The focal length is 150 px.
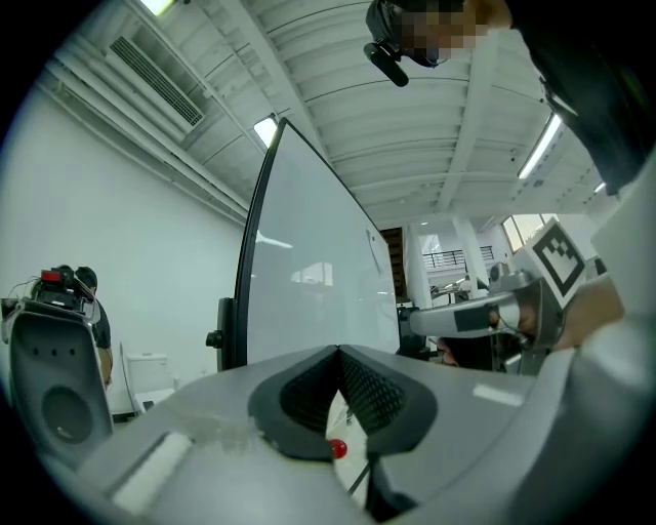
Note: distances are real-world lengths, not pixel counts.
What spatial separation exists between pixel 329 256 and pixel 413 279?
3.058 m

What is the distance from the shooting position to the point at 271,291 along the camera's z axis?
0.840 ft

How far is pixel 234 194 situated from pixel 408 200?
2668mm

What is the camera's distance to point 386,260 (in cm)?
116.2

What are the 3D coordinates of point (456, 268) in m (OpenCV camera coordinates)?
(4.562, 0.122, 4.695)

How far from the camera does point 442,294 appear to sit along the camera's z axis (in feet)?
7.880

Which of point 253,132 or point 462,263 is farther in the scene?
point 462,263

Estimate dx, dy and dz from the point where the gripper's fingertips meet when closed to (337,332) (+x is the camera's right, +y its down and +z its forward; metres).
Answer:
(0.013, 0.138, 0.303)

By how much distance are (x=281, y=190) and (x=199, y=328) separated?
6.743 feet

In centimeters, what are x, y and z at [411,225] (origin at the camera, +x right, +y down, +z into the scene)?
(154.2, -75.6, 270.1)

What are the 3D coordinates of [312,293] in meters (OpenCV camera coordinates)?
(-0.042, 0.067, 0.353)

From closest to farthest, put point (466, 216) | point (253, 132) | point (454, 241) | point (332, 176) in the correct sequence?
point (332, 176) → point (253, 132) → point (466, 216) → point (454, 241)

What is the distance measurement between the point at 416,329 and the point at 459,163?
2.471 meters

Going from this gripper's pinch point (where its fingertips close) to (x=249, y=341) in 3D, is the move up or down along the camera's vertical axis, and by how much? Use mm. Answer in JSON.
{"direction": "down", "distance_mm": 60}

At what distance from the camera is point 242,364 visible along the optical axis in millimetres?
177

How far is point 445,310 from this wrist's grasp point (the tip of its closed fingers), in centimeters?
10.2

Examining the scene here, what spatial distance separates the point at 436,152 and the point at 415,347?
2.535m

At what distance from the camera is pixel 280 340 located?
0.820ft

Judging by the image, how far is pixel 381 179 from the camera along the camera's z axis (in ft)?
6.479

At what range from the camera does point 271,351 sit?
0.228 meters

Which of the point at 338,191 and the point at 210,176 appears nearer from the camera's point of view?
the point at 338,191

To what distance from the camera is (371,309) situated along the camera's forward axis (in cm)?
67.6

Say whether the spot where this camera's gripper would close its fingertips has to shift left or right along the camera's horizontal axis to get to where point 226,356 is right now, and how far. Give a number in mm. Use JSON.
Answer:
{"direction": "left", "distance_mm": 145}

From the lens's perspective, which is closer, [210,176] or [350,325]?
[350,325]

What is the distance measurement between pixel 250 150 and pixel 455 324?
2.249 m

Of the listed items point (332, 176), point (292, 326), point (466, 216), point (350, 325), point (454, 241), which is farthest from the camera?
point (454, 241)

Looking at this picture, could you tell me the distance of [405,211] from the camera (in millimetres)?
2531
